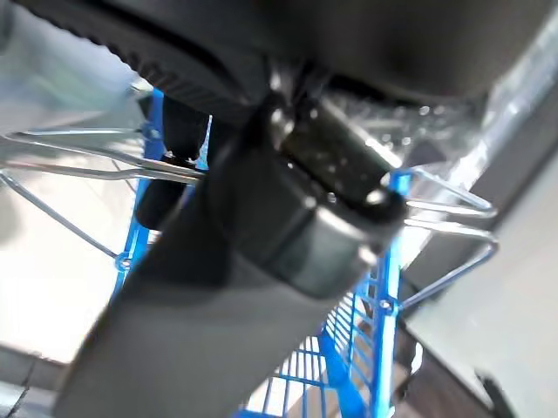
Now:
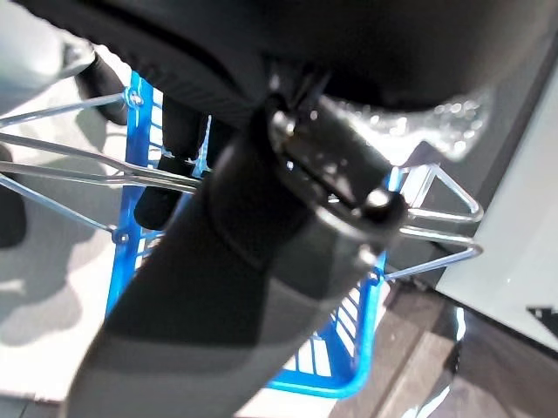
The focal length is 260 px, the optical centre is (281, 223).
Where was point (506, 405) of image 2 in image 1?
out of view
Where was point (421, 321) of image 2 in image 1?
hidden
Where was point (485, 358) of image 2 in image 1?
[430, 393]
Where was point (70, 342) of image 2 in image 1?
[85, 314]
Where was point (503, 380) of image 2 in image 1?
[441, 415]
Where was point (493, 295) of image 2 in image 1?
[451, 346]
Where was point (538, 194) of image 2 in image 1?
[510, 272]
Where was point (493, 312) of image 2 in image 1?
[448, 360]
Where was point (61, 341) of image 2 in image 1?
[77, 312]
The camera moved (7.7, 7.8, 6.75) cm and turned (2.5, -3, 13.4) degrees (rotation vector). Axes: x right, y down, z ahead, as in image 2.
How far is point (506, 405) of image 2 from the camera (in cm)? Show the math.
In image 1: out of view, so can't triangulate
Estimated depth ~ 71.7 cm
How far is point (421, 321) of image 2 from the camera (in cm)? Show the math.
In image 1: hidden, so can't triangulate
Estimated depth ~ 76.6 cm
